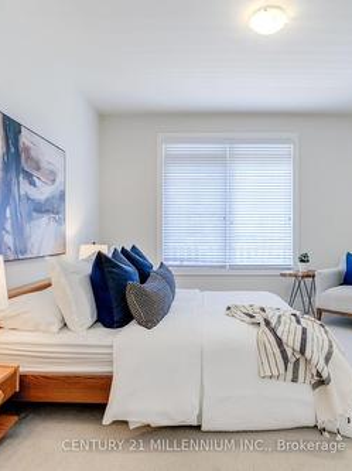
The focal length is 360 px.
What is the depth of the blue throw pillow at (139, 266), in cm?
294.4
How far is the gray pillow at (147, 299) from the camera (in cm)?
217.6
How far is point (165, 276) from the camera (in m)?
2.857
